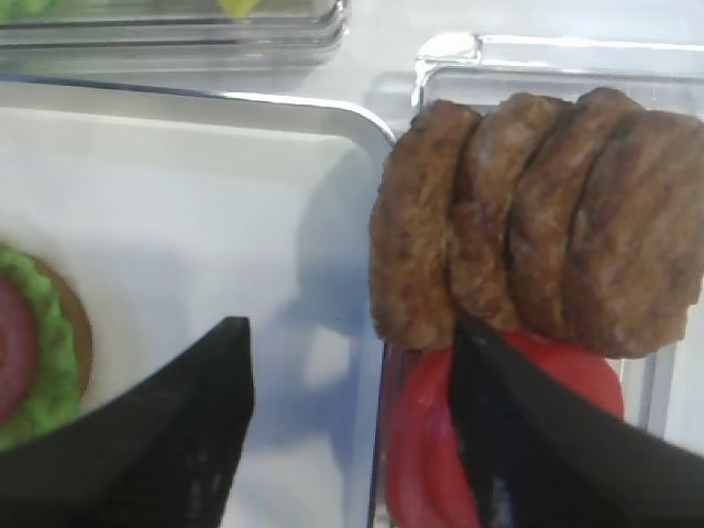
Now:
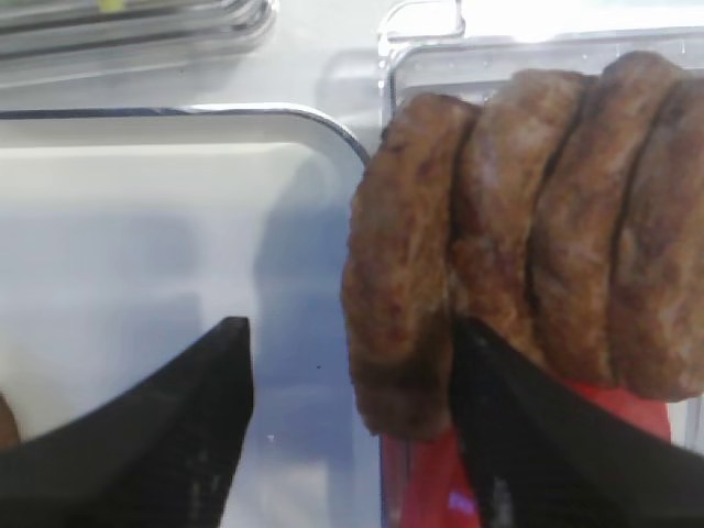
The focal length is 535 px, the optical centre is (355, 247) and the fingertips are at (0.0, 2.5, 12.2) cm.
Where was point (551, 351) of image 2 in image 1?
[519, 300]
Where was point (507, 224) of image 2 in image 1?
[493, 193]
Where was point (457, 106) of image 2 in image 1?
[467, 111]
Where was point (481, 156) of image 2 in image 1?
[480, 145]
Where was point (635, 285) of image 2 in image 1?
[583, 250]
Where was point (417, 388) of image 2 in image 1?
[415, 298]
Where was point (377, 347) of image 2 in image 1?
[390, 262]
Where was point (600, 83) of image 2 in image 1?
[573, 105]
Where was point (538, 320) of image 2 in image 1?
[511, 274]
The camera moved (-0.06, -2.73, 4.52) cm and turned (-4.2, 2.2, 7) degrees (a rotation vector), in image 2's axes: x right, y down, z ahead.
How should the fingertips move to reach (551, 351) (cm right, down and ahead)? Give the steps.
In image 1: (519, 300)
Lens distortion: small
With the camera's turn undone = (519, 300) rotated by (4.2, -2.2, -7) degrees = (499, 242)
Shift in y = 242 - 351 = -109 px
Pixels from centre = 242 - 247 = -5 px
Depth = (focal length * move down - pixels from centre * move ahead) / shift = (535 * (-2.73) - (-5) * 4.52) / (-109) = (-1460.55 - (-22.6)) / (-109) = -1437.95 / (-109) = 13.2 cm
Right of the camera = (x - centre x) * depth / focal length = (551 - 355) * 13.2 / 535 = 4.8 cm
Down from the camera = (y - centre y) * depth / focal length = (351 - 247) * 13.2 / 535 = 2.6 cm
Offset = (right, down, depth) - fingertips = (4.8, 2.6, 13.2) - (0.0, 2.5, 12.2) = (4.8, 0.1, 1.0) cm
Between the fingers? maybe
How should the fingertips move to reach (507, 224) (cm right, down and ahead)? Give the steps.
In image 1: (493, 193)
Lens distortion: small
With the camera's turn undone = (493, 193) rotated by (4.2, -2.2, -7) degrees = (463, 138)
Shift in y = 138 - 224 = -86 px
Pixels from centre = 138 - 247 = -109 px
Depth = (focal length * move down - pixels from centre * move ahead) / shift = (535 * (-2.73) - (-109) * 4.52) / (-86) = (-1460.55 - (-492.68)) / (-86) = -967.87 / (-86) = 11.3 cm
Right of the camera = (x - centre x) * depth / focal length = (507 - 355) * 11.3 / 535 = 3.2 cm
Down from the camera = (y - centre y) * depth / focal length = (224 - 247) * 11.3 / 535 = -0.5 cm
Offset = (right, down, depth) - fingertips = (3.2, -0.5, 11.3) - (0.0, 2.5, 12.2) = (3.2, -3.0, -0.9) cm
Between the fingers? no
